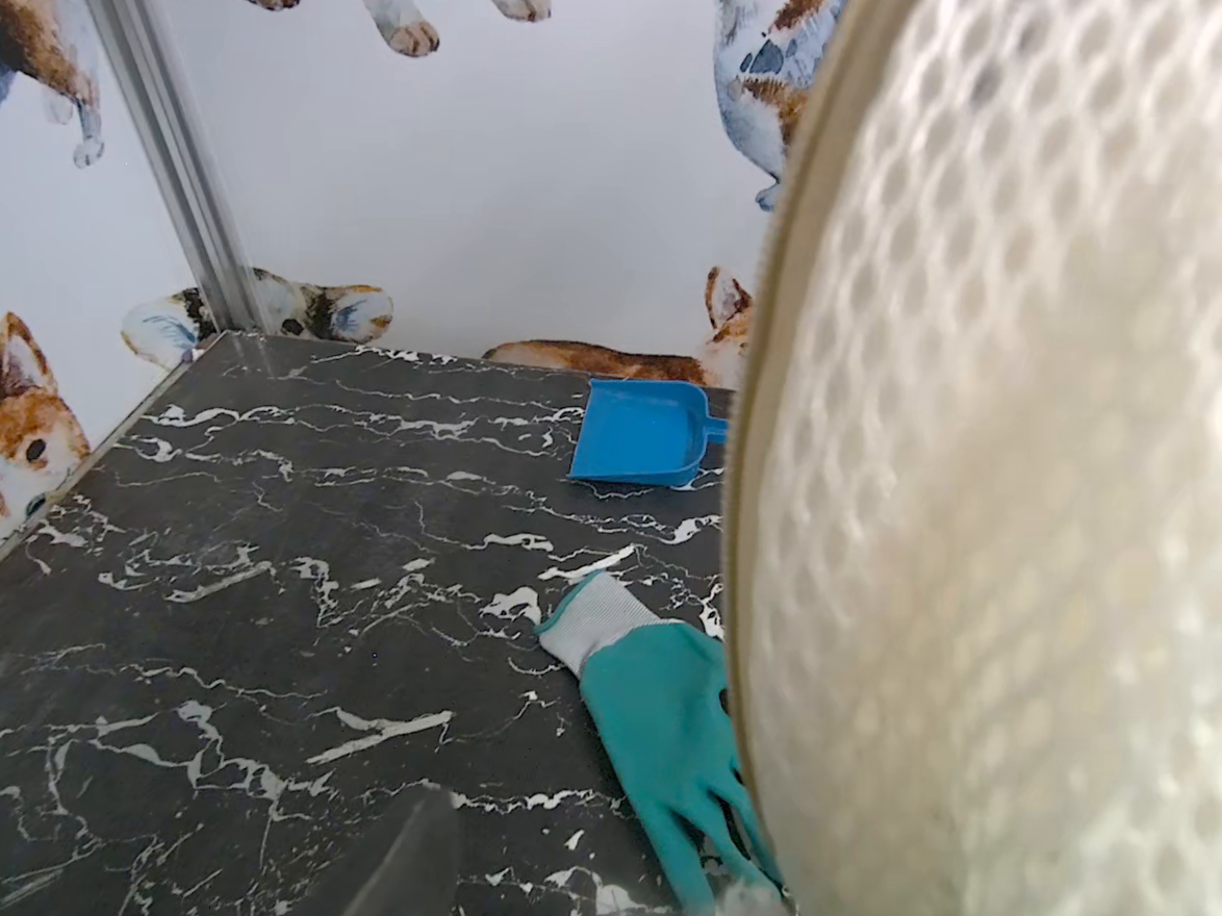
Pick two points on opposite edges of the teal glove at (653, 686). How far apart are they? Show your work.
Actual size ≈ 21.0 cm
Opposite edges: (594, 574), (758, 885)
Size in the image = √((758 - 594)² + (885 - 574)²) = 352 px
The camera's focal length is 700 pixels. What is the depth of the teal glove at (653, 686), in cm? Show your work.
Distance from the camera = focal length × actual size / size in the image = 700 × 21.0 / 352 = 41.8 cm
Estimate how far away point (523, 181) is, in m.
0.647
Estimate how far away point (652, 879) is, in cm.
38.0
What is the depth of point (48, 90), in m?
0.518
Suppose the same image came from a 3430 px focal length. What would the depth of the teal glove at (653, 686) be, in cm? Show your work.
Distance from the camera = focal length × actual size / size in the image = 3430 × 21.0 / 352 = 204.6 cm
